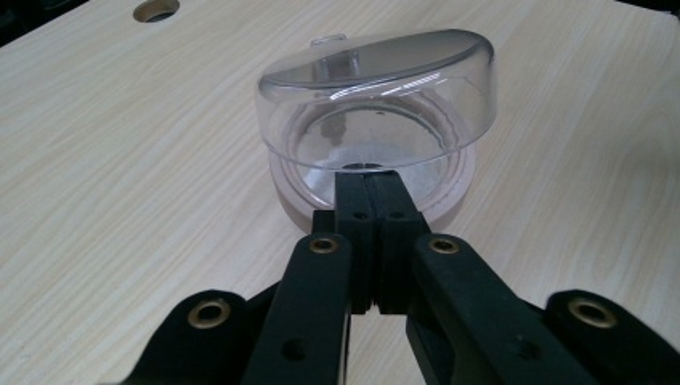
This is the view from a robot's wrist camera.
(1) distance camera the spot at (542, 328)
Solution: About 0.052 m
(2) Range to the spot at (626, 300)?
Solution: About 0.187 m
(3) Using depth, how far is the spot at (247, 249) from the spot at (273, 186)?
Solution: About 0.047 m
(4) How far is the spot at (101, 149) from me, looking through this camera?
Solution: About 0.263 m
